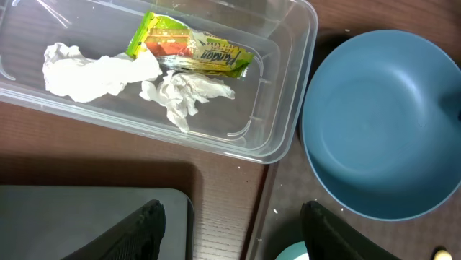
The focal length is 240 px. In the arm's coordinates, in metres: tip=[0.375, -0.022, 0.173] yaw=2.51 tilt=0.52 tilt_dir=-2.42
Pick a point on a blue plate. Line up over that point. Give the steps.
Blue plate: at (382, 118)
Going straight down, the gripper lands at: (211, 166)
Offset right in the picture ≈ 0.215 m
Offset up in the picture ≈ 0.060 m
Picture right, in the arm's axes = (cos(yaw), sin(yaw)) = (cos(2.51), sin(2.51)) = (-0.807, 0.590)
Picture up, in the arm's axes = (-sin(yaw), cos(yaw)) = (-0.590, -0.807)
Move = offset right × picture right + offset up × picture up = 0.215 × (-0.807, 0.590) + 0.060 × (-0.590, -0.807) = (-0.209, 0.078) m
Target = tip + move = (0.375, -0.022) + (-0.209, 0.078) = (0.166, 0.056) m
Distance to move = √((-0.209)² + 0.078²) = 0.223 m
Lined up already (within 0.02 m)? 0.223 ≥ 0.02, so no
